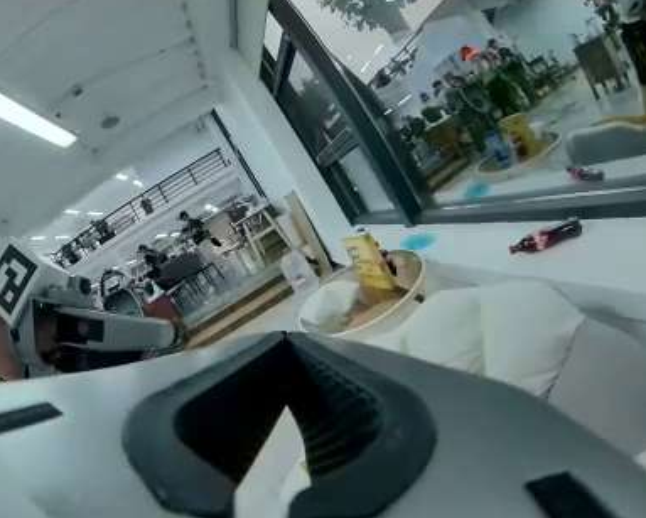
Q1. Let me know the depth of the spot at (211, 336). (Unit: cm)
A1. about 274.7 cm

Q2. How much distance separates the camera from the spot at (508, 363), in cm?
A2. about 51.4 cm

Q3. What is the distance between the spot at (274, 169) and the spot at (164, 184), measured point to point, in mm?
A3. about 2580 mm

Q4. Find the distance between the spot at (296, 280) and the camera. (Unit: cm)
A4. about 255.4 cm

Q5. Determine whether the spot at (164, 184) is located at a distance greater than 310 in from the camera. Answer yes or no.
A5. no

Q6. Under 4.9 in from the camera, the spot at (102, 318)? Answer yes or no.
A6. no

